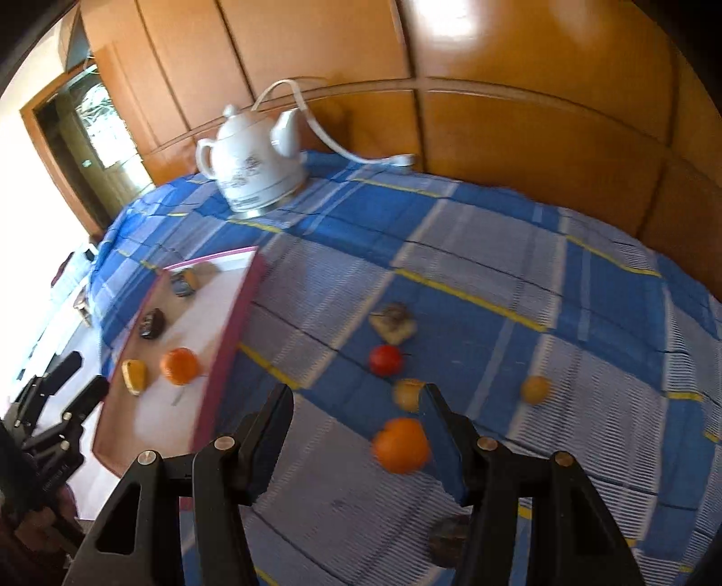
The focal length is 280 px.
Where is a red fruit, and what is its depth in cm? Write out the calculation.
Position in the image: (384, 359)
Endpoints: (369, 361), (403, 361)
Size in the image = 403 − 369 = 34 px
True size ≈ 2.7 cm
Distance = focal length × true size ÷ size in the image = 280 × 2.7 ÷ 34 = 22.2 cm
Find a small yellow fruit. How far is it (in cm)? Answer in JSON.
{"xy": [537, 387], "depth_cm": 17.3}
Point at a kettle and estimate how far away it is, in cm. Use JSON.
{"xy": [252, 159], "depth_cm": 35.0}
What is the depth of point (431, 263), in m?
0.285
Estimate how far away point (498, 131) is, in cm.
29.2
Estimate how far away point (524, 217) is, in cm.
29.6
